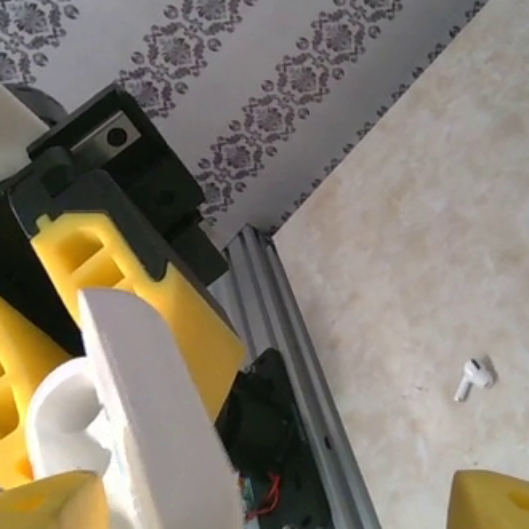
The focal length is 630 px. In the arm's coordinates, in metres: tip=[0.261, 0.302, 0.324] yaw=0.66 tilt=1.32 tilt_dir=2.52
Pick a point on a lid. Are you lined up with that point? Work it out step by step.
Lid: at (162, 465)
Where the gripper would land if lowered vertically: (278, 501)
Gap right in the picture ≈ -0.007 m
Gap up in the picture ≈ 0.003 m
Picture right, in the arm's axes = (cos(yaw), sin(yaw)) = (cos(0.66), sin(0.66)) = (0.790, 0.613)
Picture up, in the arm's axes = (-sin(yaw), cos(yaw)) = (-0.613, 0.790)
Move = gap right · picture right + gap up · picture up = -0.007 · (0.790, 0.613) + 0.003 · (-0.613, 0.790) = (-0.007, -0.002) m
Goal = tip + move = (0.261, 0.302) + (-0.007, -0.002) = (0.254, 0.300) m
Distance to move = √((-0.007)² + (-0.002)²) = 0.007 m
Lined up (within 0.02 m)? 0.007 < 0.02, so yes
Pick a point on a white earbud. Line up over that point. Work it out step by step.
White earbud: at (473, 379)
Where the gripper would land if lowered vertically: (278, 501)
Gap right in the picture ≈ -0.116 m (measured in the arm's xy plane; from this camera angle, the point appears right of the landing spot)
Gap up in the picture ≈ 0.200 m
Picture right, in the arm's axes = (cos(yaw), sin(yaw)) = (cos(0.66), sin(0.66)) = (0.790, 0.613)
Picture up, in the arm's axes = (-sin(yaw), cos(yaw)) = (-0.613, 0.790)
Move = gap right · picture right + gap up · picture up = -0.116 · (0.790, 0.613) + 0.200 · (-0.613, 0.790) = (-0.214, 0.087) m
Goal = tip + move = (0.261, 0.302) + (-0.214, 0.087) = (0.047, 0.389) m
Distance to move = √((-0.214)² + 0.087²) = 0.231 m
Lined up to begin with (within 0.02 m)? 0.231 ≥ 0.02, so no
